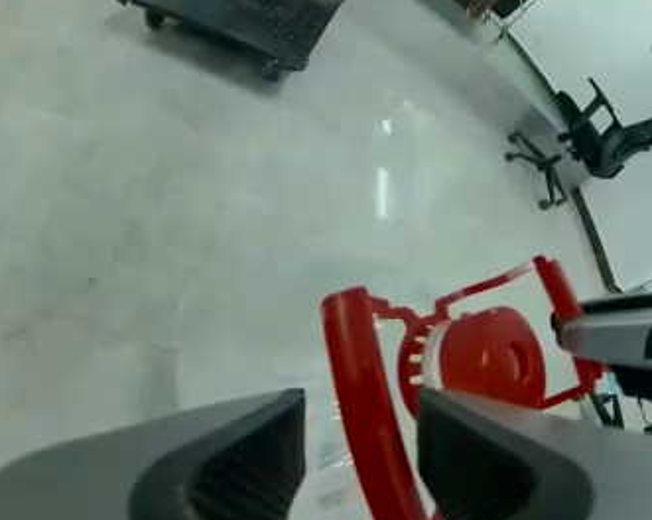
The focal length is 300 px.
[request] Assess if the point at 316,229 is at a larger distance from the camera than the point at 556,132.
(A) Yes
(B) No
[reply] B
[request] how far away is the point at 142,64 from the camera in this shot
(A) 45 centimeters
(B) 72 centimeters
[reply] B
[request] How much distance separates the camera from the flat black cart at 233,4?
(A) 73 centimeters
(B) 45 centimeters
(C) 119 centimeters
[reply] A
